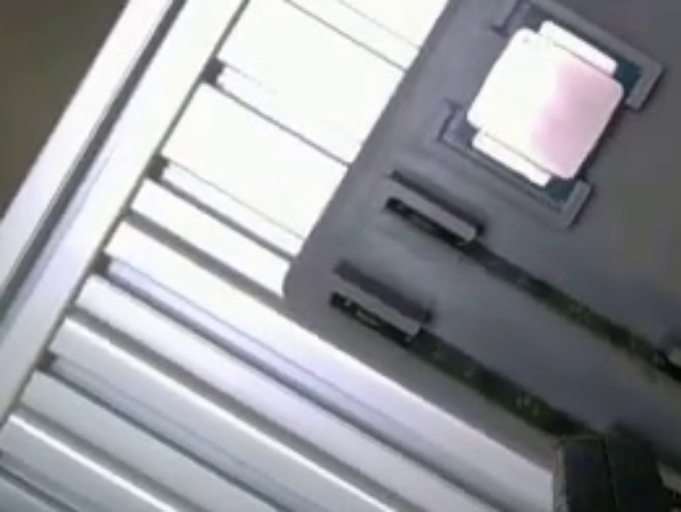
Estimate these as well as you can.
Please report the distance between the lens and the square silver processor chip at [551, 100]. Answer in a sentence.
The square silver processor chip at [551, 100] lies at roughly 13.1 inches from the camera.
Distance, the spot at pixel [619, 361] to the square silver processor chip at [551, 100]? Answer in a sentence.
A string stretched from the spot at pixel [619, 361] to the square silver processor chip at [551, 100] would measure 3.7 inches.
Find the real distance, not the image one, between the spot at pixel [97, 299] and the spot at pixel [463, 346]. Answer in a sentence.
Taking depth into account, the spot at pixel [97, 299] and the spot at pixel [463, 346] are 5.2 inches apart.
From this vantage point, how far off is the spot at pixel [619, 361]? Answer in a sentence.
The spot at pixel [619, 361] has a depth from the camera of 13.8 inches.
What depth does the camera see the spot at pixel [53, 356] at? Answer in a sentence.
The depth of the spot at pixel [53, 356] is 15.7 inches.
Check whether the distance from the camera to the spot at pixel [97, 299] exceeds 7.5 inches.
Yes
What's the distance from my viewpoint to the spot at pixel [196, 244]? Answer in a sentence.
The spot at pixel [196, 244] lies at roughly 15.0 inches from the camera.
